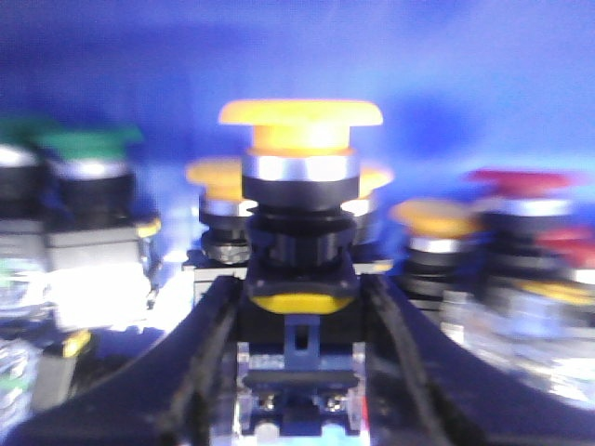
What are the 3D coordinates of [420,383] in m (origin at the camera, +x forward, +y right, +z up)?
(0.069, 0.018, -0.027)

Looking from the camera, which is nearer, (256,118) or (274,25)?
(256,118)

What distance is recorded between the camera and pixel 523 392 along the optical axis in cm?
6.3

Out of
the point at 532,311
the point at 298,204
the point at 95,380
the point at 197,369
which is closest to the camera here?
the point at 197,369

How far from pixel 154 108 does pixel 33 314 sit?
10.1 centimetres

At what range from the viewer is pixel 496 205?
179mm

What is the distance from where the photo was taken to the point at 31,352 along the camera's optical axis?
0.188 m

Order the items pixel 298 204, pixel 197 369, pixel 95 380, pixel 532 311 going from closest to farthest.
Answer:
pixel 197 369 → pixel 298 204 → pixel 532 311 → pixel 95 380

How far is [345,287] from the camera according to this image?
9.7 cm

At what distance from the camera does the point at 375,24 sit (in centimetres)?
20.6

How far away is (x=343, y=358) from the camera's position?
0.338 feet

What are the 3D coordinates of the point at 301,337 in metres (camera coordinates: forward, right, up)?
(0.102, 0.001, -0.030)

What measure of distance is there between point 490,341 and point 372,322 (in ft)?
0.333

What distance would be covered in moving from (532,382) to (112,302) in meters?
0.168

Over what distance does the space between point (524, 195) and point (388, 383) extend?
0.119 metres

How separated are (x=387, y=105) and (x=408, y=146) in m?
0.023

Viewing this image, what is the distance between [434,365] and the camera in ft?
0.228

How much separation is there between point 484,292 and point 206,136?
0.139 m

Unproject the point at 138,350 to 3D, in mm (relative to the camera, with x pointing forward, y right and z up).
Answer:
(215, -75, -70)

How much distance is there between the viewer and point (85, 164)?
18.0cm

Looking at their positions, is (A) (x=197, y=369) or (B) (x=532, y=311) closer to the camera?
(A) (x=197, y=369)

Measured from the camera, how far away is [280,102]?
9.0 centimetres
